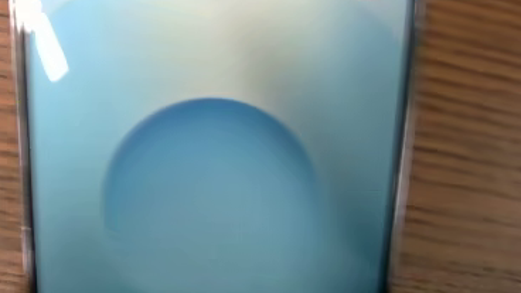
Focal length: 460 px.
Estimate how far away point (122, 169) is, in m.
0.083
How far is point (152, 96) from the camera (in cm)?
8.0
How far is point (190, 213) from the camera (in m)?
0.084
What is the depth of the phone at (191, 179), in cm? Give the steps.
Actual size ≈ 7.1 cm
Edge pixels: (23, 179), (404, 179)
Size in pixels = 404 - 23 = 381 px
Depth = focal length · actual size / size in pixels = 460 · 7.1 / 381 = 8.6 cm
